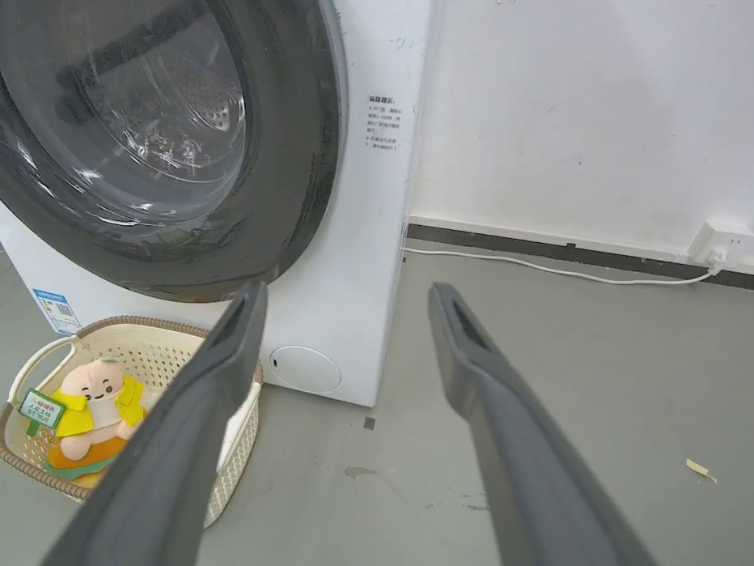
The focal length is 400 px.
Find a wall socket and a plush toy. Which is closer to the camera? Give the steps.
Wall socket: pixel (729, 236), depth ≈ 79.5 cm
Plush toy: pixel (99, 393), depth ≈ 51.4 cm
Compare the depths: 51.4 < 79.5
Answer: plush toy
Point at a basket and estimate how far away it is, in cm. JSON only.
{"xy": [154, 344], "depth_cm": 61.0}
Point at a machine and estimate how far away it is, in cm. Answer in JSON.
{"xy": [175, 117], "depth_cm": 45.0}
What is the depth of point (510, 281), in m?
0.904
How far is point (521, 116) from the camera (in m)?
0.793
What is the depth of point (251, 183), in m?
0.381
